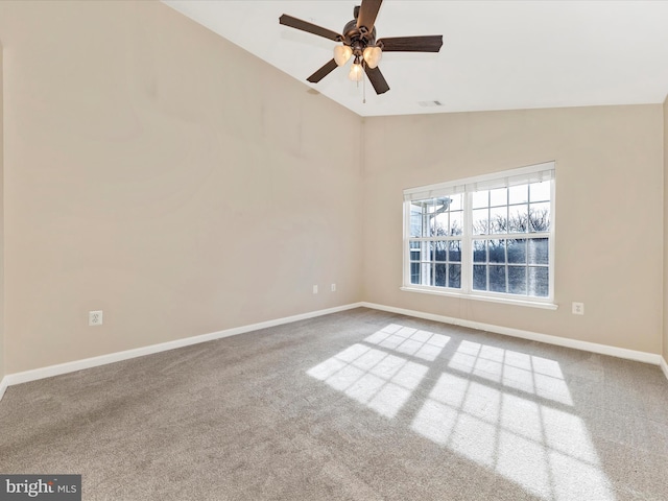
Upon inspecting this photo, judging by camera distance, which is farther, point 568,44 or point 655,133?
point 655,133

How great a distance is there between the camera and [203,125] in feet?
10.1

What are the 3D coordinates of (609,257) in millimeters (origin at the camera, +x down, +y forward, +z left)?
(65, 2762, -2637)

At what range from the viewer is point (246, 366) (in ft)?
8.16

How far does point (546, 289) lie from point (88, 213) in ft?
14.9

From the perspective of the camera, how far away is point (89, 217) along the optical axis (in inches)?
95.6

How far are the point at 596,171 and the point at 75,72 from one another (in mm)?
4761

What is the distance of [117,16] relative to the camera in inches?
100

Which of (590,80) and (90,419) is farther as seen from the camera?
(590,80)

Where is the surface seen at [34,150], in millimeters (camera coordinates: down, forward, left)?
(-763, 2205, 2289)

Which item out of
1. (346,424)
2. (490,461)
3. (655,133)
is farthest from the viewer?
(655,133)

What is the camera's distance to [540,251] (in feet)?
10.7

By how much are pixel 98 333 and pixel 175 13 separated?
10.4ft

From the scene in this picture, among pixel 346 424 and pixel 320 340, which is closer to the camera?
pixel 346 424

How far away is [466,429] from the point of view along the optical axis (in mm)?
1646

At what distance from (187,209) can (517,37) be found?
318cm

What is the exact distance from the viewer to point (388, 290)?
15.1 ft

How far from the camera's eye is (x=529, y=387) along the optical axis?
212cm

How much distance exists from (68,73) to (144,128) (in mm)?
602

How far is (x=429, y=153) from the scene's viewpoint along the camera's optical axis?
4082mm

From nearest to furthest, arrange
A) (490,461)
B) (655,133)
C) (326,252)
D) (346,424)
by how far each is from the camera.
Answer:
(490,461), (346,424), (655,133), (326,252)

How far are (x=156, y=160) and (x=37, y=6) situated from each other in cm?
129

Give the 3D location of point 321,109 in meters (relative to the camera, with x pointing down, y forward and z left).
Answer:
(-2.10, 4.28, 0.18)
